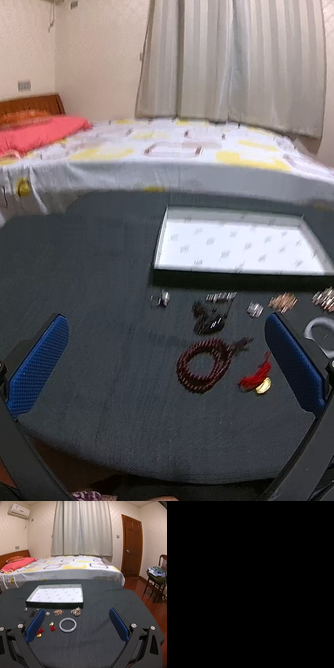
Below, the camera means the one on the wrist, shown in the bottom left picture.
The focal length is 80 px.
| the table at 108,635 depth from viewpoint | 24 cm |
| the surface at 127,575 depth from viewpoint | 228 cm |
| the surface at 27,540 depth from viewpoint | 173 cm |
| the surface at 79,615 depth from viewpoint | 34 cm |
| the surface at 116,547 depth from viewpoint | 193 cm |
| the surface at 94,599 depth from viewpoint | 44 cm |
